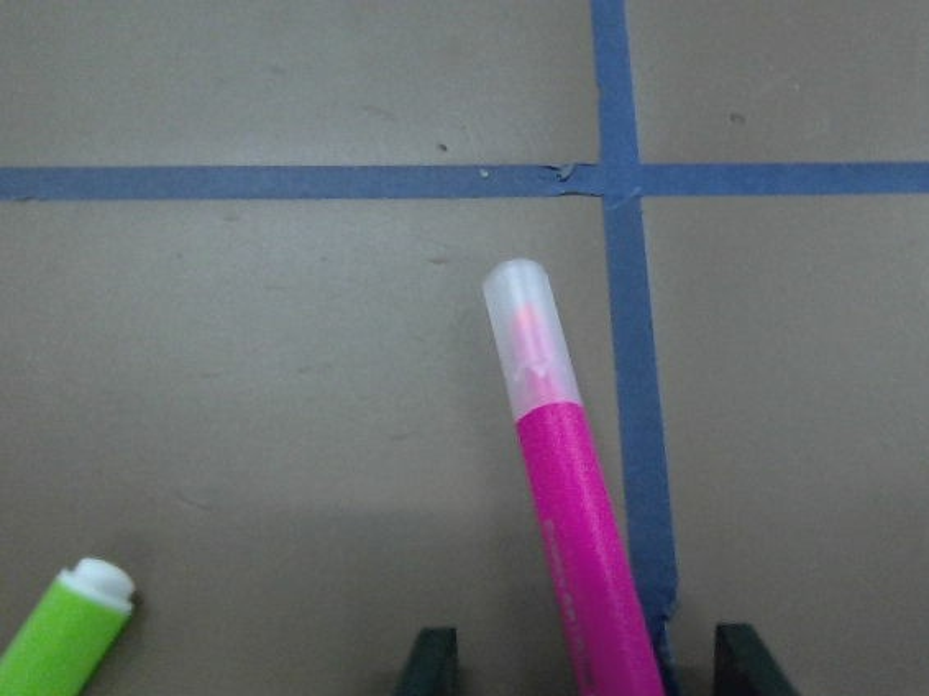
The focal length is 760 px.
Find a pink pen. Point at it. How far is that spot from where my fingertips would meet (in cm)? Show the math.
Where the fingertips would meet: pixel (584, 668), depth ≈ 16.0 cm
Pink pen: pixel (611, 652), depth ≈ 14.4 cm
Forward = object depth − fingertip depth = 14.4 − 16.0 = -1.6 cm
Right of the fingertips ≈ 0.4 cm
Down from the fingertips ≈ -0.9 cm
Total distance = √(forward² + right² + down²) = √((-1.6)² + 0.4² + (-0.9)²) = 1.9 cm
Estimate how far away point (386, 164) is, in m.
0.199
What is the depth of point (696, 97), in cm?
20.9
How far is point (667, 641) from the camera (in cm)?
15.9
